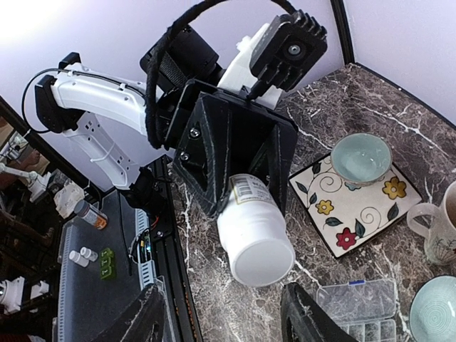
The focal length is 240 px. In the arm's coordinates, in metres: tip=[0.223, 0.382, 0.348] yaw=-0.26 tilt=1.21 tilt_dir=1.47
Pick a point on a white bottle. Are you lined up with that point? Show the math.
White bottle: at (251, 224)
Where the gripper would land if lowered vertically: (306, 329)
Gap right in the picture ≈ 0.016 m (measured in the arm's xy plane; from this camera angle, the point appears left of the landing spot)
Gap up in the picture ≈ 0.028 m
Picture right, in the arm's axes = (cos(yaw), sin(yaw)) = (cos(-0.26), sin(-0.26)) = (0.966, -0.257)
Picture up, in the arm's axes = (-sin(yaw), cos(yaw)) = (0.257, 0.966)
Move = gap right × picture right + gap up × picture up = 0.016 × (0.966, -0.257) + 0.028 × (0.257, 0.966) = (0.023, 0.023) m
New position = tip + move = (0.223, 0.382) + (0.023, 0.023) = (0.246, 0.405) m
Length of the move = √(0.023² + 0.023²) = 0.033 m
Lined up (within 0.02 m)? 0.033 ≥ 0.02, so no
